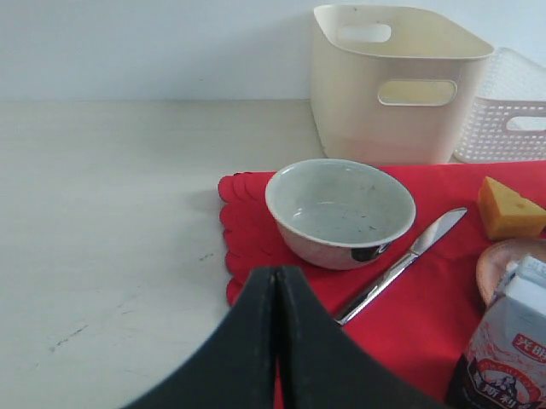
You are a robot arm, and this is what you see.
the bowl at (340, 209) offset from the jaw tips along pointing direction = 27.0 cm
the bowl lateral offset from jaws = 6.5 cm right
